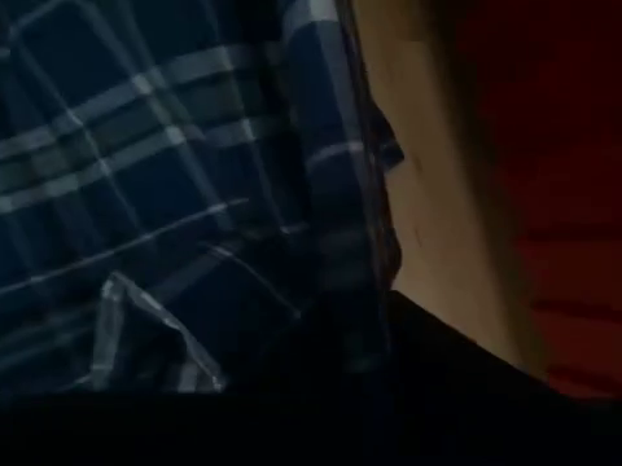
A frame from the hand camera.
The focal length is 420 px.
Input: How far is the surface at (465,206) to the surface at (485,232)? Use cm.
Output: 1.9 cm
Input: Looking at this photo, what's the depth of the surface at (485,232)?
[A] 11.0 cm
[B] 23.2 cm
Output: B
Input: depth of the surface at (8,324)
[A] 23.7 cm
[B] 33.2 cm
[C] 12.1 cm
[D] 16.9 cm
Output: D
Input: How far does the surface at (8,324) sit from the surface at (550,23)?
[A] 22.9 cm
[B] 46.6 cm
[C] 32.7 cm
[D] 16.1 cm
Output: A
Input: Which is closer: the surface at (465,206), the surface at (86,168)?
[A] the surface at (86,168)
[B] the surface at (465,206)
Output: A
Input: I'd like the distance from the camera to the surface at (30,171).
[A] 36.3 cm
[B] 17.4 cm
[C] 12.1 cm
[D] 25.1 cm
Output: B
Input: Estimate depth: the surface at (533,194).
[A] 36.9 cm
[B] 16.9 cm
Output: B
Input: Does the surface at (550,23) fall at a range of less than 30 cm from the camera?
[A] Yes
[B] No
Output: A
